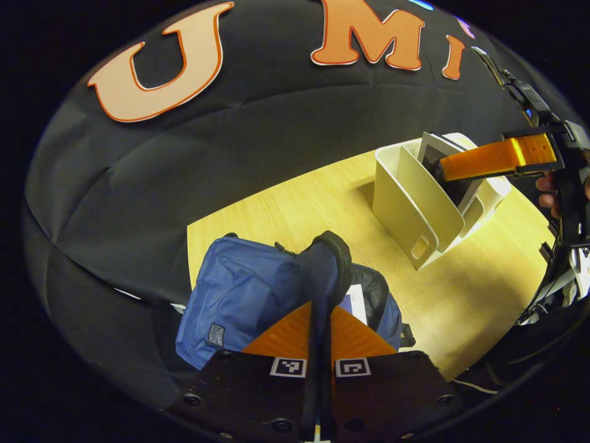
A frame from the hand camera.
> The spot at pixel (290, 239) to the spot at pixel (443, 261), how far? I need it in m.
Around 0.403 meters
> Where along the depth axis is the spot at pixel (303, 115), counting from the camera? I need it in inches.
Around 17.3 inches
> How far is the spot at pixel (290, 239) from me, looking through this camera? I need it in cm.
Around 51.5 centimeters
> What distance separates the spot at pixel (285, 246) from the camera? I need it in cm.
Around 50.5 centimeters
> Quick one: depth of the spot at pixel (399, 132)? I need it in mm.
Around 606 millimeters
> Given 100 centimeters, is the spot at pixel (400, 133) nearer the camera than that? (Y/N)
Y
